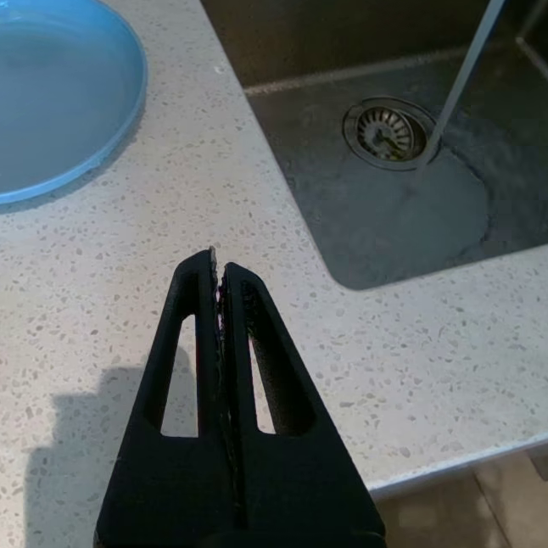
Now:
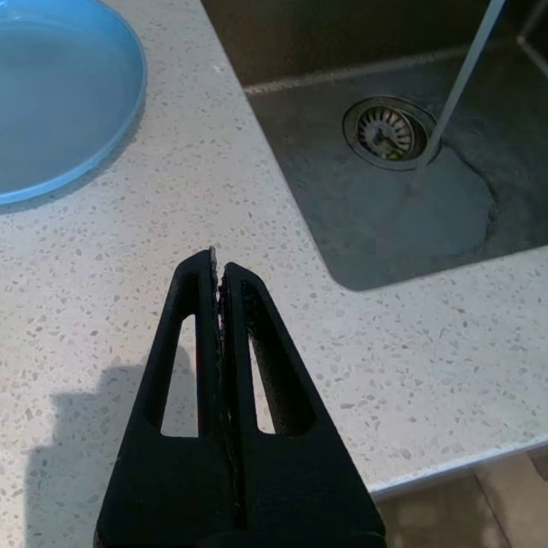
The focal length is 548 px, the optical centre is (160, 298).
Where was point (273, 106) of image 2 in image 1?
[273, 106]
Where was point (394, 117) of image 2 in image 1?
[394, 117]
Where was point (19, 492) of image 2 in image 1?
[20, 490]
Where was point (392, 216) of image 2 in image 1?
[391, 216]
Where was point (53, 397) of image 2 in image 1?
[54, 396]
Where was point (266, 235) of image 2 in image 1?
[266, 234]
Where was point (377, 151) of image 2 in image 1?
[376, 151]
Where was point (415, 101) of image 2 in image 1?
[414, 101]
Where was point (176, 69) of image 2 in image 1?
[176, 69]
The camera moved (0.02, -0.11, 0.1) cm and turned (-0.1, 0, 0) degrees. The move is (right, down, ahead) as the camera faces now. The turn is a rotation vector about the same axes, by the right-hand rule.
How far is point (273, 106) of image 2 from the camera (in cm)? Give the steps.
In image 1: (273, 106)
Lens distortion: small
Corrected for the turn = (273, 106) rotated by (0.1, 0, 0) degrees = (273, 105)
Disparity in y = 105 - 106 = -1 px, too small to triangulate
Depth ~ 67.1 cm
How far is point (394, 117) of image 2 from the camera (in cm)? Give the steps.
In image 1: (394, 117)
Lens distortion: small
Corrected for the turn = (394, 117) rotated by (0.1, 0, 0) degrees = (394, 116)
Disparity in y = 116 - 117 = -1 px, too small to triangulate
Depth ~ 65.7 cm
